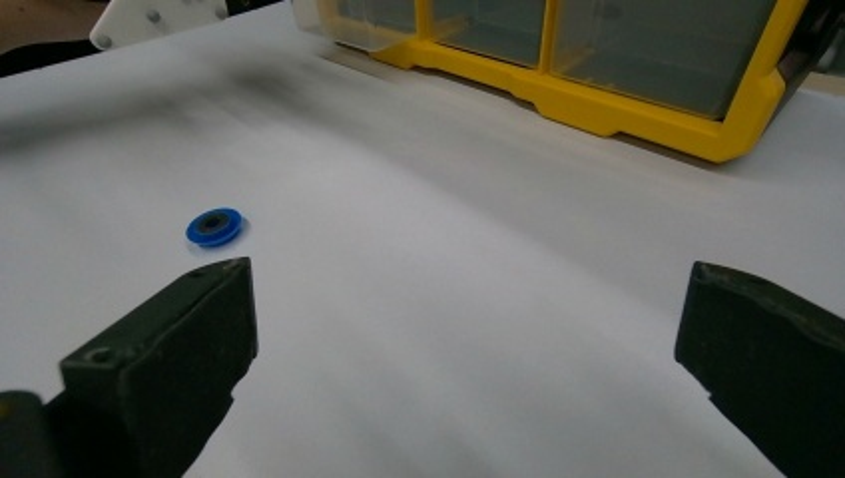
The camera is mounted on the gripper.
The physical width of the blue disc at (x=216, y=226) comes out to 3.0 centimeters.
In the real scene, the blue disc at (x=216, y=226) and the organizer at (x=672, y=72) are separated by 27.3 centimeters, point to point.
